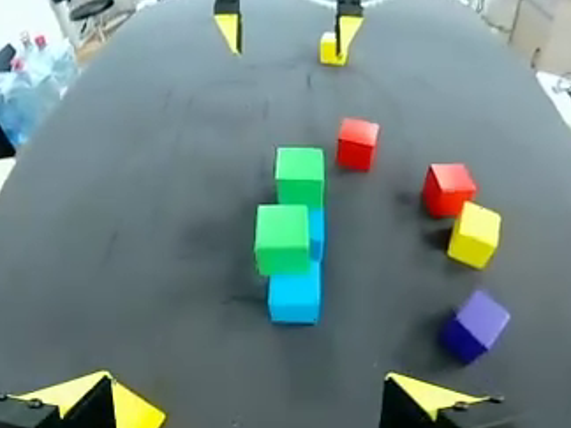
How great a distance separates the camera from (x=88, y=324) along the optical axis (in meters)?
0.23

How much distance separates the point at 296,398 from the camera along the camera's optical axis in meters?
0.20

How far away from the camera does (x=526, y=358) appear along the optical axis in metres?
0.20

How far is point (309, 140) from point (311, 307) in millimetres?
181

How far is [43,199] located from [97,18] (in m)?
2.37

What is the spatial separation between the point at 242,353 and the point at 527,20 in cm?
223.3

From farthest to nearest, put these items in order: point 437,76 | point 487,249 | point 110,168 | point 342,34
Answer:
point 437,76
point 110,168
point 342,34
point 487,249

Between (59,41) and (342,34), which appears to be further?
(59,41)

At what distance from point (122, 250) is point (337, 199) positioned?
0.18 meters

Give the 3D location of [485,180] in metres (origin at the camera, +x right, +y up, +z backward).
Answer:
(0.185, 0.034, -0.307)

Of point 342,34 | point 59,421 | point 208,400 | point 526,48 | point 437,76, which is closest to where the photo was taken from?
point 59,421

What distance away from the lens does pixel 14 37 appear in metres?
1.79

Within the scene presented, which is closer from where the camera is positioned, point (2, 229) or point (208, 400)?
point (208, 400)

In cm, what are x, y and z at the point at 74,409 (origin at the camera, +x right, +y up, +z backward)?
(-5.2, -4.8, -7.2)

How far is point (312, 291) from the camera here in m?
0.21

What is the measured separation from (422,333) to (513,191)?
17.6 cm

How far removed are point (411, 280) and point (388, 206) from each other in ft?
0.22

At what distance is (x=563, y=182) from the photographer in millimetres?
305

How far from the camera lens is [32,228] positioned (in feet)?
0.97

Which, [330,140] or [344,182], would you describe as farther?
[330,140]

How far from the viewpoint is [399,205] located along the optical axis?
0.955 feet

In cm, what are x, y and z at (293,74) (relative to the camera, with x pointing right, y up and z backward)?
(1.2, 16.7, -42.3)

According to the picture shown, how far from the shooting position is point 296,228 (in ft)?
0.68
